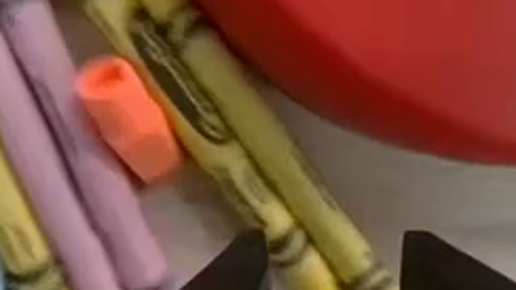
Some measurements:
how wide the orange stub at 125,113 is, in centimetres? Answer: About 1cm
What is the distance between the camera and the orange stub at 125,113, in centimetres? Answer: About 12cm
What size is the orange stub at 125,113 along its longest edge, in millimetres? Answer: About 24mm
